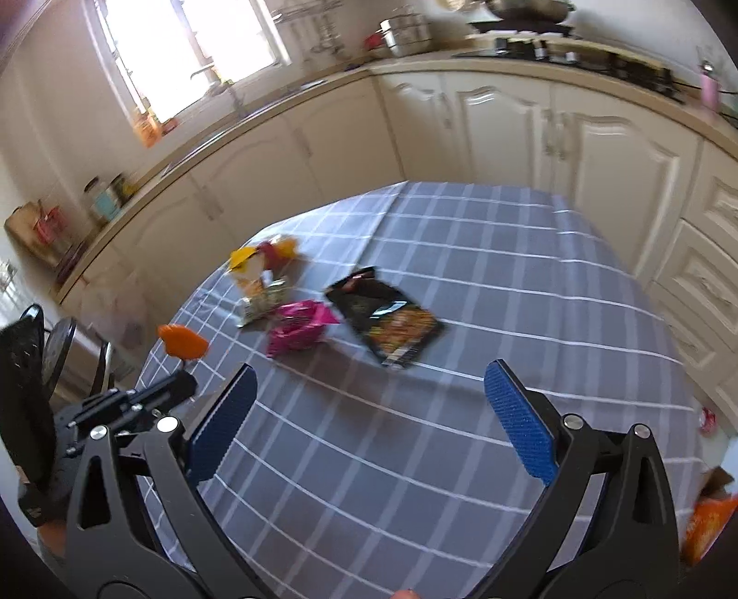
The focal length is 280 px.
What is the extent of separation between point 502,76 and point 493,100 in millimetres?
95

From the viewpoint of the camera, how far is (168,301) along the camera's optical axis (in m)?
1.044

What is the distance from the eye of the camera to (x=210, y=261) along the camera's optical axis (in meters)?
1.081

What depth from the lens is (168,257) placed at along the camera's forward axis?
0.956m

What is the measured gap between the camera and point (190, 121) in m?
1.130

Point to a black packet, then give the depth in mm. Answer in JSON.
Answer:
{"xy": [387, 325], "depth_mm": 214}

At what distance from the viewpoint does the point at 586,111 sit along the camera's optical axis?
0.441 metres

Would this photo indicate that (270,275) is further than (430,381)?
Yes

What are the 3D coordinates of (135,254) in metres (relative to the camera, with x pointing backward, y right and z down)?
(-0.858, -0.953, -0.123)

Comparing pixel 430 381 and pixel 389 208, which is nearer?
pixel 430 381

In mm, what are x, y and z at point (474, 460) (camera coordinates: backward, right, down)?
(-138, 61, 105)

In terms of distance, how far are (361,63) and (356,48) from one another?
0.119 m

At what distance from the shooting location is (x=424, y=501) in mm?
130

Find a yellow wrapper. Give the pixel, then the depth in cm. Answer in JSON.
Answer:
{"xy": [256, 281], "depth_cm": 27.4}

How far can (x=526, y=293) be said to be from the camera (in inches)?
7.81

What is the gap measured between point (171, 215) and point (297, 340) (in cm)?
103.4

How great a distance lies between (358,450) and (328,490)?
0.116ft

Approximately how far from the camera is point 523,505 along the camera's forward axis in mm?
108

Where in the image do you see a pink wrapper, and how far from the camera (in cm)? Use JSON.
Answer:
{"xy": [297, 329], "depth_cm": 20.0}

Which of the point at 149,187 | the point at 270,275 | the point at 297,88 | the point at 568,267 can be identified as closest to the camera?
the point at 568,267
